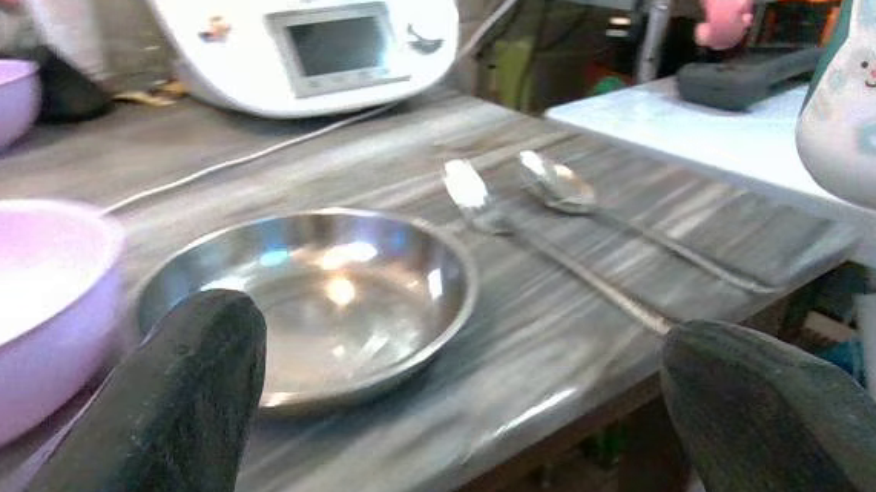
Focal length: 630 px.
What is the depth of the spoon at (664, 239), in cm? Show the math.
Actual size ≈ 17.4 cm
Edges: (524, 169), (771, 292)
Size in pixels = √((771 - 524)² + (292 - 169)²) = 276 px
Depth = focal length · actual size / size in pixels = 630 · 17.4 / 276 = 39.7 cm
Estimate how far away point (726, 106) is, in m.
0.63
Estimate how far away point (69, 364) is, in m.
0.26
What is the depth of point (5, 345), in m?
0.22
